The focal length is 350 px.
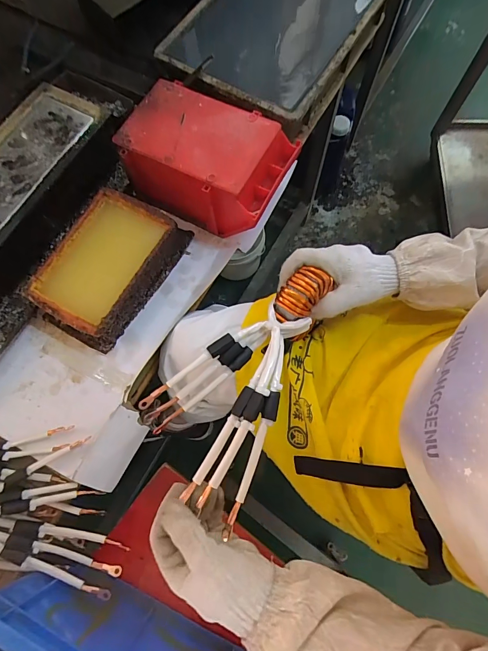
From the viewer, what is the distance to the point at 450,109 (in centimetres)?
139.7

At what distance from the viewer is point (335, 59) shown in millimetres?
588

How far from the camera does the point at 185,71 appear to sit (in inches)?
23.50

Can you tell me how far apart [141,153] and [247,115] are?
0.158 m

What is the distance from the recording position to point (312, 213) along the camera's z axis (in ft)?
4.808

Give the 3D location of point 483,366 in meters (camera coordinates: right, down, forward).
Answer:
(0.172, 0.029, 0.253)

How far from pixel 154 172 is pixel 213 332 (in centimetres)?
25.1

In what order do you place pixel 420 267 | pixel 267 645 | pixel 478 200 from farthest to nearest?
pixel 478 200 > pixel 420 267 > pixel 267 645

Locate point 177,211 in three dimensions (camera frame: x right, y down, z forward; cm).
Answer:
(-10.7, -18.2, 56.7)

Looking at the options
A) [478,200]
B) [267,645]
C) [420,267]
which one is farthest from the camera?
[478,200]

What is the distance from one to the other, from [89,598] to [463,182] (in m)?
1.762

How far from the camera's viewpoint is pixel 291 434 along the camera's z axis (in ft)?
1.533

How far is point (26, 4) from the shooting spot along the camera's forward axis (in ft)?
2.432

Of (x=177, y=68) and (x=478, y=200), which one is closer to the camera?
(x=177, y=68)

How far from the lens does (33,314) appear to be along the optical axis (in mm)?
526

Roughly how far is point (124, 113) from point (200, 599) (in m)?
0.642

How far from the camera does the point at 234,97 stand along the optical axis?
0.583m

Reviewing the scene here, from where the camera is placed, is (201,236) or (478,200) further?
(478,200)

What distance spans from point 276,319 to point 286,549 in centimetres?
75.6

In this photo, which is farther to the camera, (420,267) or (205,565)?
(420,267)

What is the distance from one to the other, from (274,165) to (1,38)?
0.673m

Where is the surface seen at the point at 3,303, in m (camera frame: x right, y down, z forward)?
(-0.370, -0.034, 0.544)

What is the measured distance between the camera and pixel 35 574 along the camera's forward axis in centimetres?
44.5
